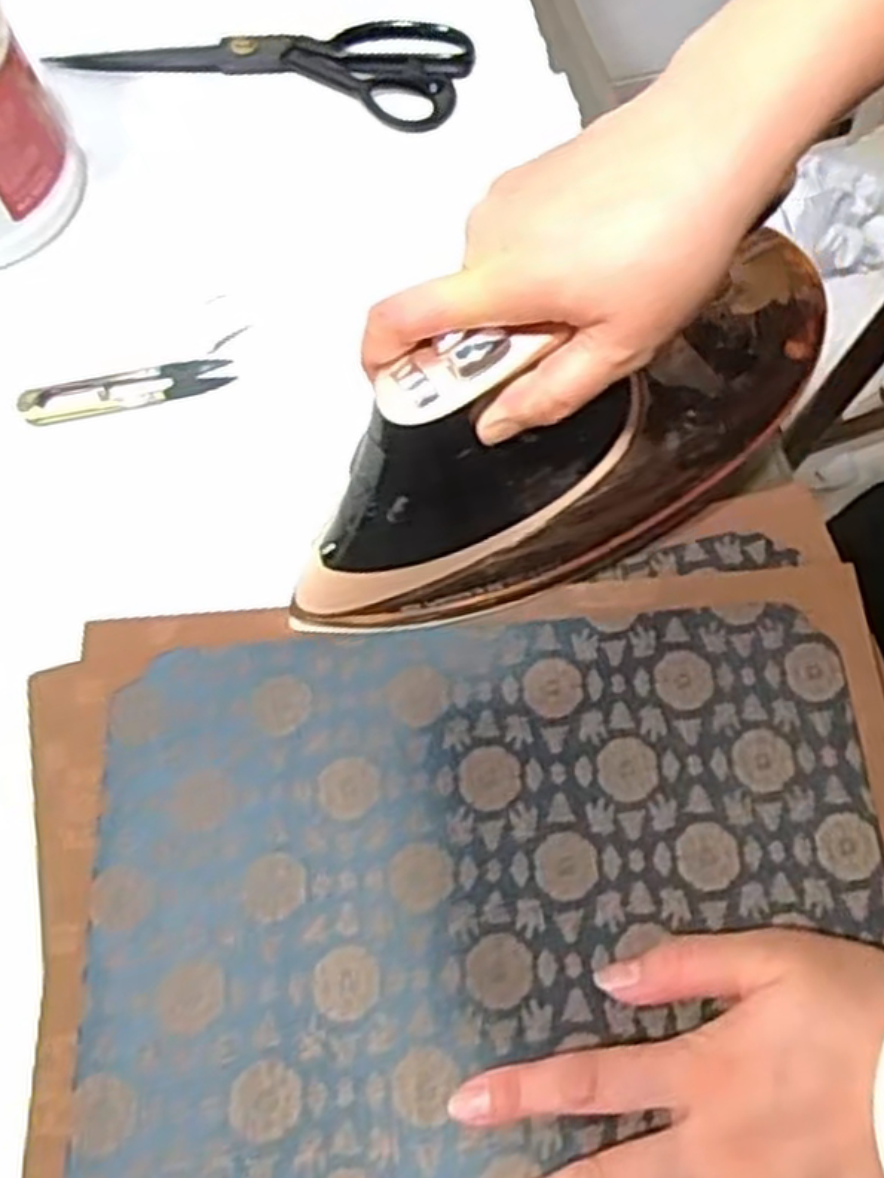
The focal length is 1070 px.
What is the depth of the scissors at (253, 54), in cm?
67.5
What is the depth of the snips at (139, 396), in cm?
55.6
